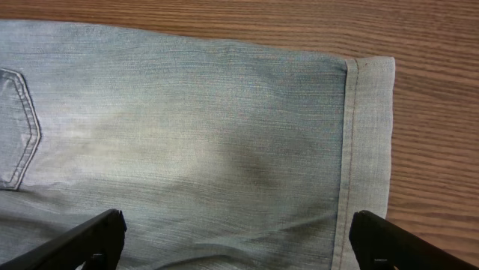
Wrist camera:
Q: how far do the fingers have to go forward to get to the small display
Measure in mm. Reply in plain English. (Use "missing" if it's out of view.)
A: missing
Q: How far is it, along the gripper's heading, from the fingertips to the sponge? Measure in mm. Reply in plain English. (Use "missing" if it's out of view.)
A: missing
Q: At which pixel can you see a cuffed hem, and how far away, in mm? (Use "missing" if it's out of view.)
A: (370, 151), 192 mm
